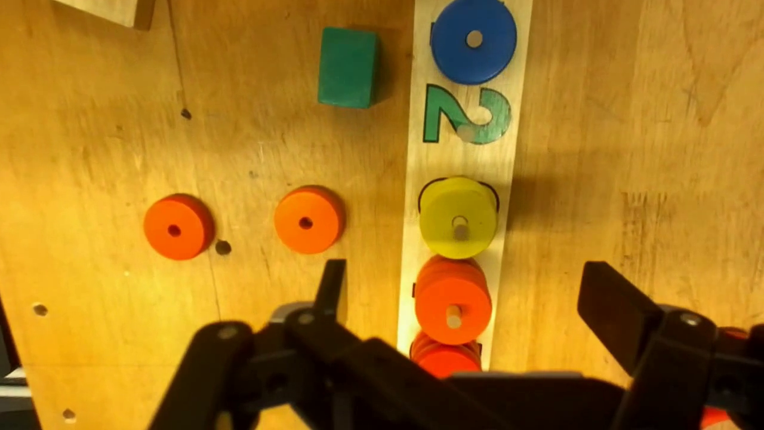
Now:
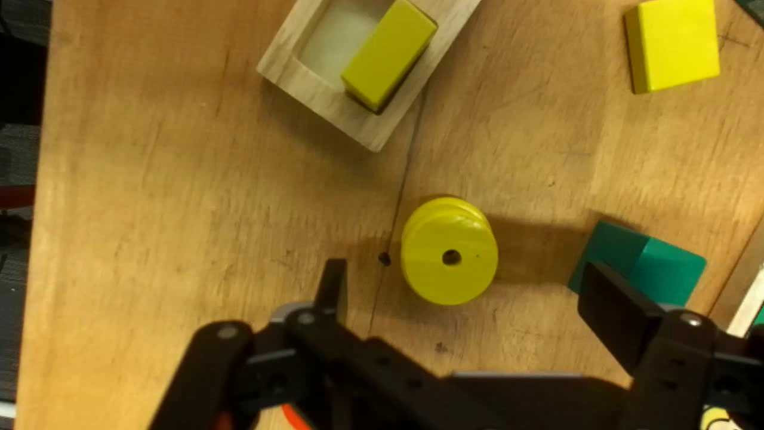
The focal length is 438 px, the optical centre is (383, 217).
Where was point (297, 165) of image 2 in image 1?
[97, 57]
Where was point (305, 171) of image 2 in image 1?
[104, 60]
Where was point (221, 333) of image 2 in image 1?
on the gripper
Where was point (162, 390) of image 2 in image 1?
[78, 251]
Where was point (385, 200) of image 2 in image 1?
[168, 67]
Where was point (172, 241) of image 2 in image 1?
[41, 139]
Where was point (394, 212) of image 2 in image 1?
[178, 74]
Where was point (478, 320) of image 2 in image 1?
[273, 146]
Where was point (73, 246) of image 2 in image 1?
out of view
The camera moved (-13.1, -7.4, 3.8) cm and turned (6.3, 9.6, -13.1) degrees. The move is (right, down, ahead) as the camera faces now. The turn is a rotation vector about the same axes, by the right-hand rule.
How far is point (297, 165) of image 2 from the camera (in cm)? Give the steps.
Same point in image 1: (97, 57)
Lens distortion: small
Corrected for the turn = (97, 57) rotated by (-6.3, -9.6, 13.1) degrees = (40, 20)
Parallax in x = 40 - 297 = -257 px
Pixels from centre = 40 - 383 = -343 px
Depth = (focal length * move right - pixels from centre * move ahead) / parallax = (438 * (-13.1) - (-343) * 3.8) / (-257) = (-5737.8 - (-1303.4)) / (-257) = -4434.4 / (-257) = 17.3 cm
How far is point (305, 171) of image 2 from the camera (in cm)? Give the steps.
Same point in image 1: (104, 60)
Lens distortion: small
Corrected for the turn = (104, 60) rotated by (-6.3, -9.6, 13.1) degrees = (47, 25)
Parallax in x = 47 - 305 = -258 px
Pixels from centre = 47 - 383 = -336 px
Depth = (focal length * move right - pixels from centre * move ahead) / parallax = (438 * (-13.1) - (-336) * 3.8) / (-258) = (-5737.8 - (-1276.8)) / (-258) = -4461 / (-258) = 17.3 cm
